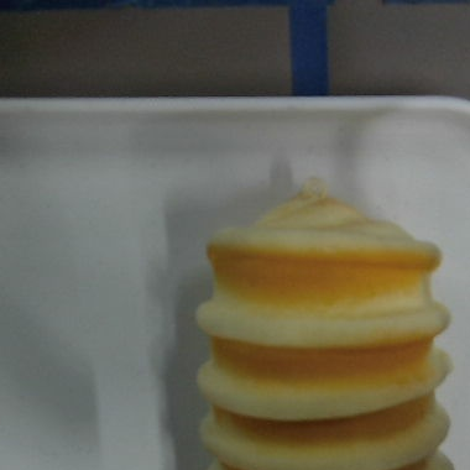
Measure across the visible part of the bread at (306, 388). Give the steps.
Real size ≈ 5.8 cm
Endpoints: (202, 391), (439, 385)
Size in pixels = √((439 - 202)² + (391 - 385)²) = 237 px
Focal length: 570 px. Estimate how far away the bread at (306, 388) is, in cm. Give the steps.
Distance = focal length × real size / size in pixels = 570 × 5.8 / 237 = 13.9 cm
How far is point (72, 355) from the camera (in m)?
0.168
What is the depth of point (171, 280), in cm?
16.4
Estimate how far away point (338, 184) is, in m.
0.158
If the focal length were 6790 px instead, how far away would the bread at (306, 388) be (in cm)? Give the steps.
Distance = focal length × real size / size in pixels = 6790 × 5.8 / 237 = 166.2 cm
